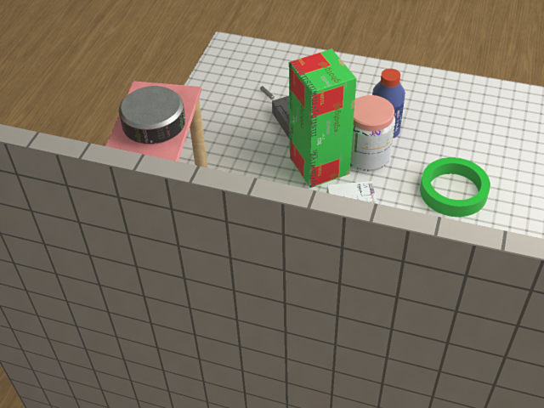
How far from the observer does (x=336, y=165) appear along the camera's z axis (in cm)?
117.9

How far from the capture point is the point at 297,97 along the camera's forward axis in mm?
1109

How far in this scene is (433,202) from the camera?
1145 millimetres

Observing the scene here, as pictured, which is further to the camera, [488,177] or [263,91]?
[263,91]

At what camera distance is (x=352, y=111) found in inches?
43.69

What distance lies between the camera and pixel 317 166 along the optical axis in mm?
1161

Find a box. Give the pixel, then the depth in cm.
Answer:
[321, 116], 109.0 cm

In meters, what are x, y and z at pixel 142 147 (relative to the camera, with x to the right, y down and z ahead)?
(-0.170, -0.074, 1.007)

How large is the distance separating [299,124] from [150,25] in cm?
195.8

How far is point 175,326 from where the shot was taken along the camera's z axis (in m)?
0.766

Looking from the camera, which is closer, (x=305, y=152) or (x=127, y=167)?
(x=127, y=167)

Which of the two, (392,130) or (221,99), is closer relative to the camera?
(392,130)

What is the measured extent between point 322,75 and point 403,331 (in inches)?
20.05

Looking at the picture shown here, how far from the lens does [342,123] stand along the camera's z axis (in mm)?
1118

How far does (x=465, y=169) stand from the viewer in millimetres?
1188

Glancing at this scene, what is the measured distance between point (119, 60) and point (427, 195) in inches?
74.97

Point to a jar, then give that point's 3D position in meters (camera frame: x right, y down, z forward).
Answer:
[371, 133], at (0.149, -0.106, 1.148)

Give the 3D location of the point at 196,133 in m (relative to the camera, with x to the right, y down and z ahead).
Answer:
(-0.109, -0.103, 1.120)

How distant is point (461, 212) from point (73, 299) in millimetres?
602
